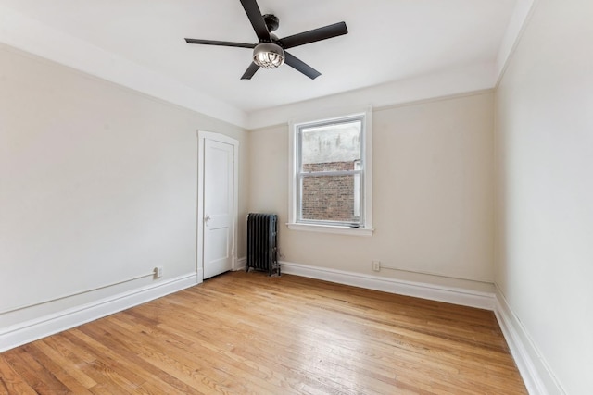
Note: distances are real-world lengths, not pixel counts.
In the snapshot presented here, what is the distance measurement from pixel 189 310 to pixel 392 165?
2987 mm

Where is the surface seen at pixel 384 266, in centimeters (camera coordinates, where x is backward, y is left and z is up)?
(-337, -116, -92)

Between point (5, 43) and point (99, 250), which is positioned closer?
point (5, 43)

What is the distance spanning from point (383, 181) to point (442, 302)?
1.60m

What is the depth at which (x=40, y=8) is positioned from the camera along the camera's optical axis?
204 cm

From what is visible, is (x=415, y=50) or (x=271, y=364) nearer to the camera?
(x=271, y=364)

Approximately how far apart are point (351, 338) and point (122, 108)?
3.30 meters

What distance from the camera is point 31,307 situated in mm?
2168

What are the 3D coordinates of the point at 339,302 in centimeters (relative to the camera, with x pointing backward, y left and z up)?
(-299, -51, -124)

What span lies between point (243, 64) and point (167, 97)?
1108 millimetres

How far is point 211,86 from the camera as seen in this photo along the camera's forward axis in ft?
11.4

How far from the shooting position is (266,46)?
2.01 m

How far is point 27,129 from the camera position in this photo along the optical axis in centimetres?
215

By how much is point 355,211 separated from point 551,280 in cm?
234

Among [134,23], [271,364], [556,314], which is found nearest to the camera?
[556,314]

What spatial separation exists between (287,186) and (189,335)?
2.50 meters

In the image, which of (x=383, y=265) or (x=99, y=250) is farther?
(x=383, y=265)

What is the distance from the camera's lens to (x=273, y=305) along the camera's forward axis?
2.91 metres

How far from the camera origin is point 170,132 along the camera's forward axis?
3.28m

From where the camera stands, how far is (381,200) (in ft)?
11.2

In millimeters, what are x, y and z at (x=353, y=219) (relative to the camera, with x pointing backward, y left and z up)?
(-3691, -825, -322)

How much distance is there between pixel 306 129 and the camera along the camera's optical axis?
162 inches

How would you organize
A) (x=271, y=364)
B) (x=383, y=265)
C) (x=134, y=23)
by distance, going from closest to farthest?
(x=271, y=364), (x=134, y=23), (x=383, y=265)
